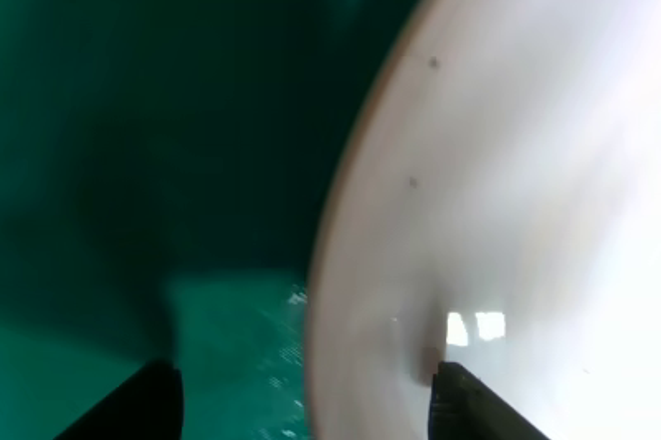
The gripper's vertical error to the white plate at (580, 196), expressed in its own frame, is 1.2 inches up.
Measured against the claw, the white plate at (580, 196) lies right.
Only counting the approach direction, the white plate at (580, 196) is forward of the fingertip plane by 0.5 inches.
